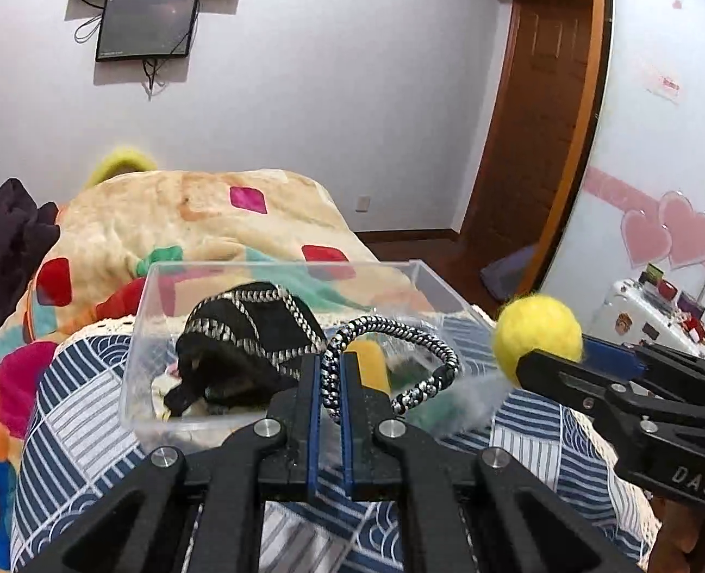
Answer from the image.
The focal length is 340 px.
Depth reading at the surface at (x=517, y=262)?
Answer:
1.667m
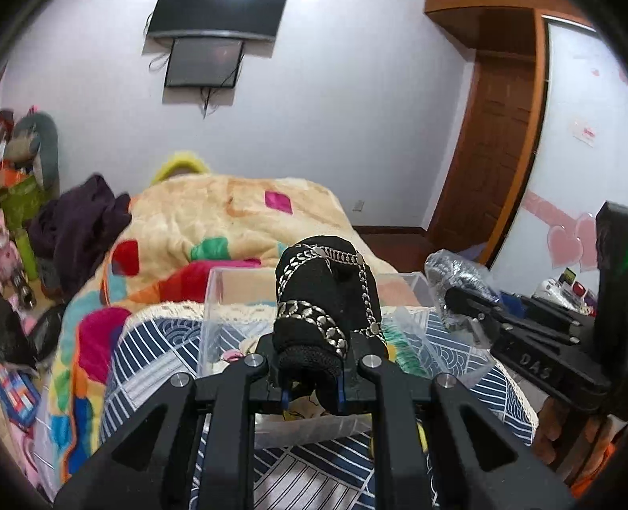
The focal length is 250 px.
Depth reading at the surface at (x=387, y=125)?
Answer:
1.549m
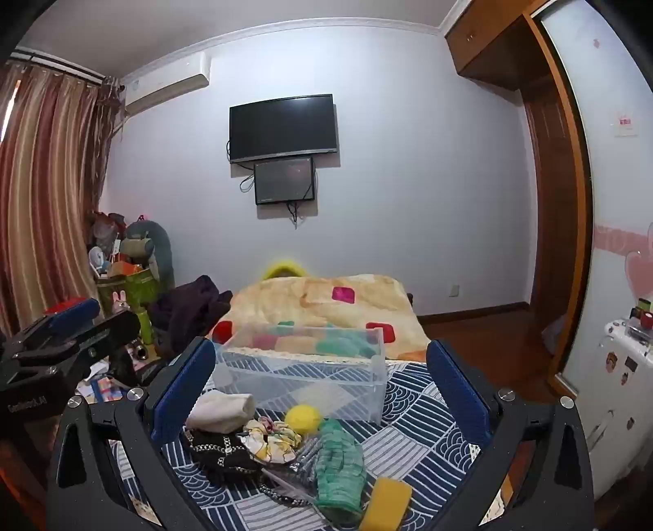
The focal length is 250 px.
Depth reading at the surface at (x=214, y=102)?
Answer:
1.466m
